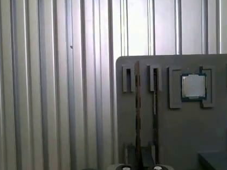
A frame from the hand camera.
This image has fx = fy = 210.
From this vantage point, how far off is the processor at (x=193, y=86)?
A. 121cm B. 247cm C. 59cm D. 29cm

D. 29cm

I want to know how far point (x=188, y=22) is from the camera.
A. 16cm B. 30cm

B. 30cm

At what distance from the camera does point (x=16, y=153) appear?
A. 12cm B. 31cm C. 8cm D. 20cm

B. 31cm

